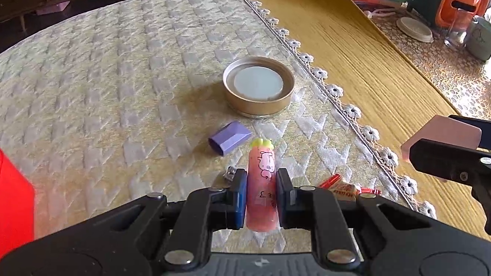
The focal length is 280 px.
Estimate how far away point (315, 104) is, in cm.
30.3
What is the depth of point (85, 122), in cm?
25.6
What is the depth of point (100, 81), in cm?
30.1
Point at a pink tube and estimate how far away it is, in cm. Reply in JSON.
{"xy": [260, 188], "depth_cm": 13.1}
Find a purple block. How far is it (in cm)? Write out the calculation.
Location: (230, 140)
Edge pixels: (213, 149), (245, 126)
Size in the image = sqrt((245 - 213)^2 + (149 - 126)^2) = 39 px
Physical size ≈ 3.6 cm
Depth = focal length * physical size / size in the image = 280 * 3.6 / 39 = 25.8 cm
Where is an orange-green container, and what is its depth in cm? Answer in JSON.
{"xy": [459, 2], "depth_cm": 44.1}
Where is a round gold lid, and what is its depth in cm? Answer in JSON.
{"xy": [258, 85], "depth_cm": 28.8}
